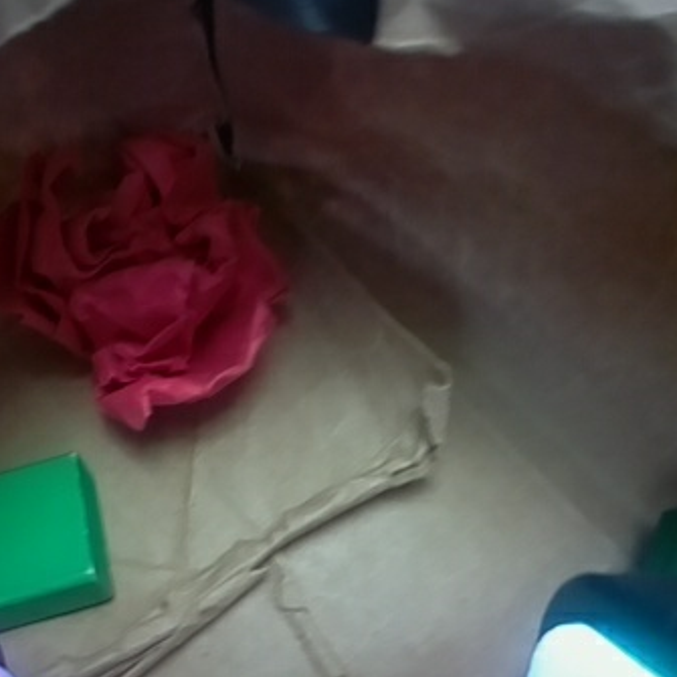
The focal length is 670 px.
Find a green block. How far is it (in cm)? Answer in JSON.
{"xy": [5, 544], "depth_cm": 13.1}
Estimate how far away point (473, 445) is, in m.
0.144
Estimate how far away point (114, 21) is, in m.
0.114
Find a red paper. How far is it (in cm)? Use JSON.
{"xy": [148, 275], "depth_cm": 11.9}
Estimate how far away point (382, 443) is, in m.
0.143
